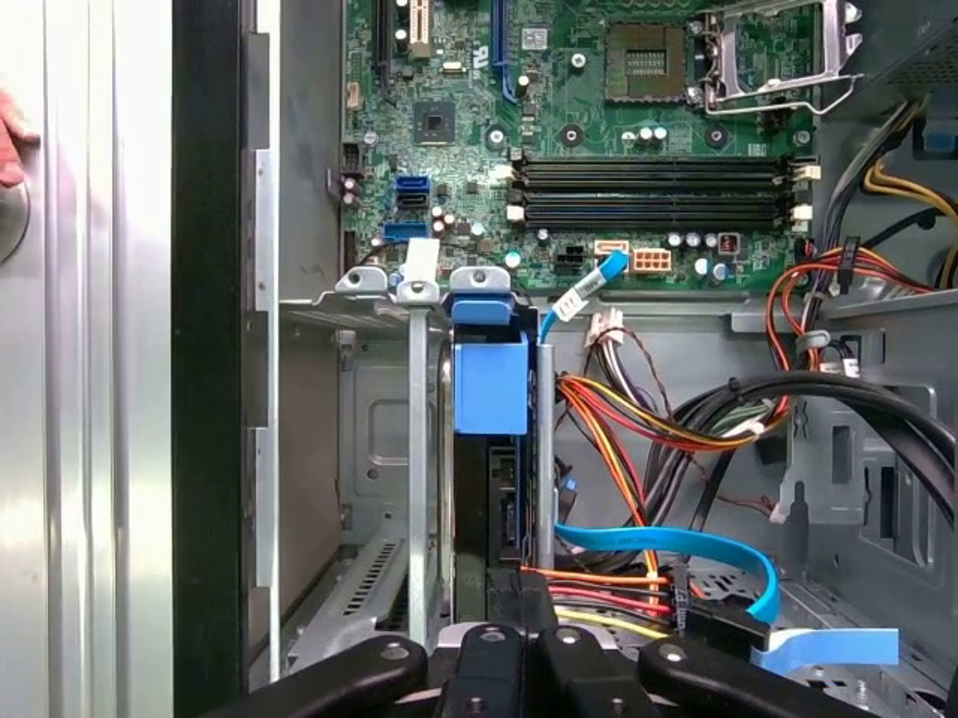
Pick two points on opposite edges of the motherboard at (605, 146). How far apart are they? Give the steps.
Physical size ≈ 24.2 cm
Opposite edges: (343, 146), (813, 146)
Apparent size = 813 - 343 = 470 px
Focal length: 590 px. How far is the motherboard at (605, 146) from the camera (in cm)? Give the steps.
Depth = focal length · physical size / apparent size = 590 · 24.2 / 470 = 30.4 cm
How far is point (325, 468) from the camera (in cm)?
29.6
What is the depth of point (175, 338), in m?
0.156
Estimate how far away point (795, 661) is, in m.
0.122
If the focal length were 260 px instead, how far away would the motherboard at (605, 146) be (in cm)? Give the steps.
Depth = focal length · physical size / apparent size = 260 · 24.2 / 470 = 13.4 cm
